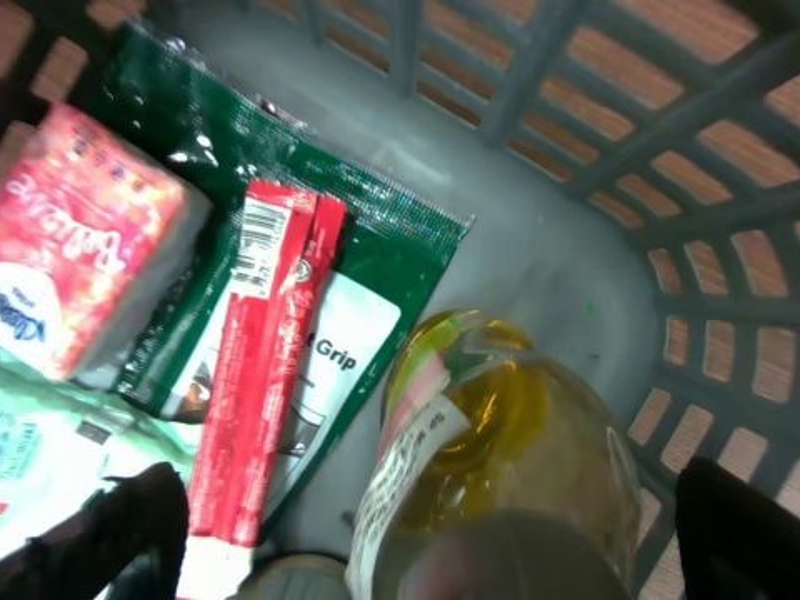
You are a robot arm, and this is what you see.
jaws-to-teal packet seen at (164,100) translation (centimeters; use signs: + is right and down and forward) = [-9.9, -5.2, +13.1]
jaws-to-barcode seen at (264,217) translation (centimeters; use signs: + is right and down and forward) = [-6.1, -1.7, +10.6]
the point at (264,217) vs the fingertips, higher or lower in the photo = higher
